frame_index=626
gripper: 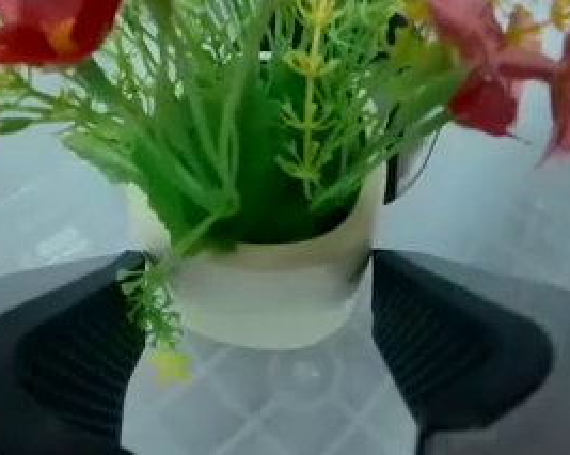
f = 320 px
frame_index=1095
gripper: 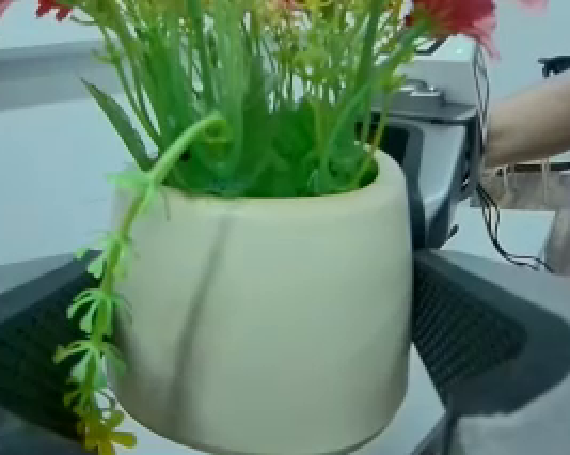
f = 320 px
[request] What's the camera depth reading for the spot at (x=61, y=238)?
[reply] About 98.7 cm.
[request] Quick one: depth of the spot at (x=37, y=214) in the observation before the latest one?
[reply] About 18.5 cm.
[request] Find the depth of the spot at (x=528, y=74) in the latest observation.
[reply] Its depth is about 232.5 cm.
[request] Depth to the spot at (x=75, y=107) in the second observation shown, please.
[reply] It's about 91.0 cm away.
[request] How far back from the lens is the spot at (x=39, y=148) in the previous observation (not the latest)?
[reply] Close to 20.7 cm.
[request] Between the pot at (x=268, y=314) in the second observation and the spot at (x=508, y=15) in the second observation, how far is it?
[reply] Looks like 346.7 cm.
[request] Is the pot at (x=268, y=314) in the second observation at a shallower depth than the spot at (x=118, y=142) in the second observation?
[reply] yes
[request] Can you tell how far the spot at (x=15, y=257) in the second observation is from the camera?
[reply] 91.1 cm, roughly.
